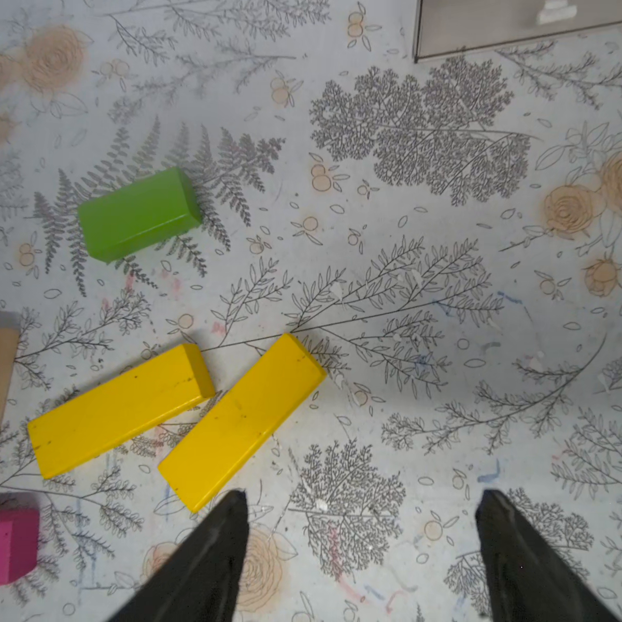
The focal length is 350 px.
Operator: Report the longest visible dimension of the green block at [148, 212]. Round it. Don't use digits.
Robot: six centimetres
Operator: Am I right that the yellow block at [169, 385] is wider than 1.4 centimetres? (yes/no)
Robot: yes
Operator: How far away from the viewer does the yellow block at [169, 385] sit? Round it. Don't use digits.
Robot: eighteen centimetres
